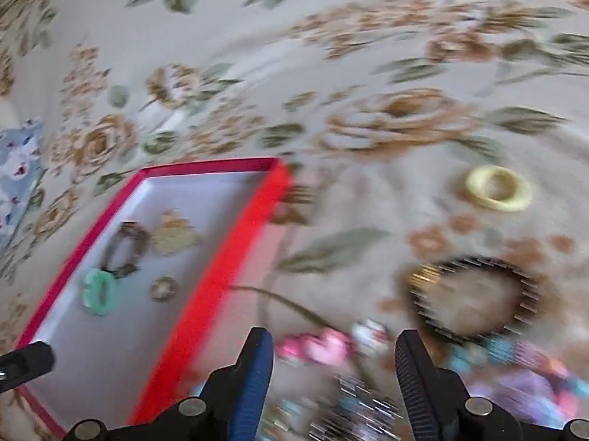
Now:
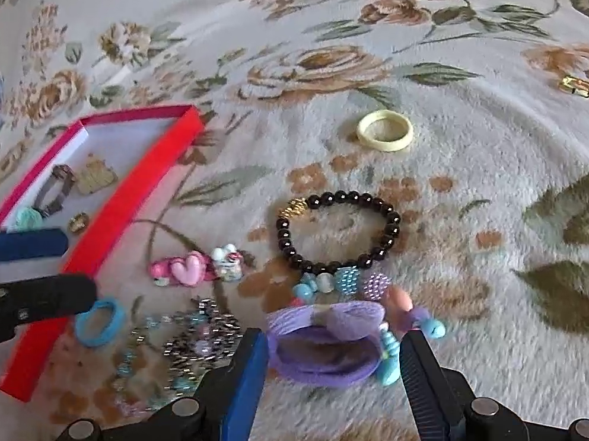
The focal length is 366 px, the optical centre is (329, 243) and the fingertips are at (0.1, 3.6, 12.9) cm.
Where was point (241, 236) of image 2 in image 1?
[371, 307]
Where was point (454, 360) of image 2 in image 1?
out of view
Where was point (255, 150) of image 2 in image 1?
[363, 210]
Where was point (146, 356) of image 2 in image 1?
out of view
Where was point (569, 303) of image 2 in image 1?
out of view
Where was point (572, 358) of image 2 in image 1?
out of view
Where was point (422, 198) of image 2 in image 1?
[547, 259]
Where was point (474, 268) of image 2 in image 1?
out of view
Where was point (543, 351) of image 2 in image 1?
out of view
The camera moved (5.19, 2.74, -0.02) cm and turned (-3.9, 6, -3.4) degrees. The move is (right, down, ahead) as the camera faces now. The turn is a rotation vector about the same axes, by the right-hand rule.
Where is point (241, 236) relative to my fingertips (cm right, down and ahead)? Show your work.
Same point in image 1: (371, 307)
Lens distortion: small
With the camera's turn undone = (371, 307) rotated by (3.9, -6, 3.4) degrees = (329, 282)
Parallax in x = 329 - 241 = 88 px
Pixels from centre = 329 - 329 = 0 px
Depth = (focal length * move right - pixels from centre * move ahead) / parallax = (366 * 5.19 - 0 * (-0.02)) / 88 = (1899.54 - 0) / 88 = 1899.54 / 88 = 21.6 cm
Right of the camera: about -5.4 cm
Down from the camera: about -0.4 cm
From the fingertips = (right, down, depth) - fingertips = (-5.4, -0.4, 21.6) - (0.1, 3.6, 12.9) = (-5.5, -4.0, 8.7) cm
Between the fingers? no
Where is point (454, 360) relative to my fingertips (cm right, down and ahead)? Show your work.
Same point in image 1: out of view, so can't triangulate
Depth: about 12.9 cm
Right of the camera: about 4.7 cm
Down from the camera: about 4.5 cm
From the fingertips = (right, down, depth) - fingertips = (4.7, 4.5, 12.9) - (0.1, 3.6, 12.9) = (4.6, 0.9, 0.0) cm
Between the fingers? maybe
